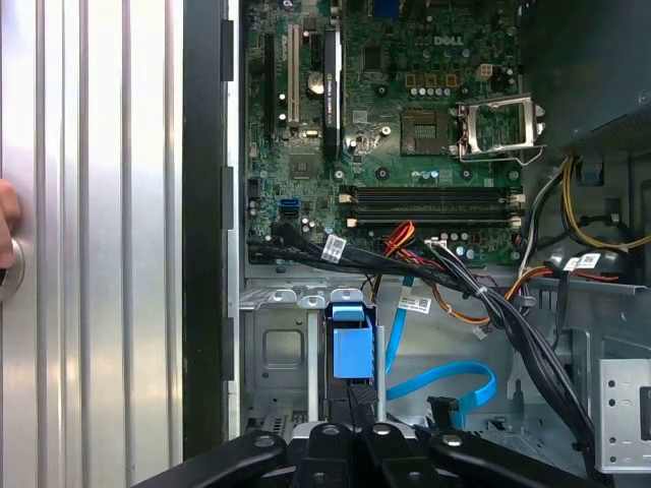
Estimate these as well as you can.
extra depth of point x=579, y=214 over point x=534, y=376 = 12 cm
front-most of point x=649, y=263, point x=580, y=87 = point x=580, y=87
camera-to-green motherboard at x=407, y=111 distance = 36 cm
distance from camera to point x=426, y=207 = 35 cm
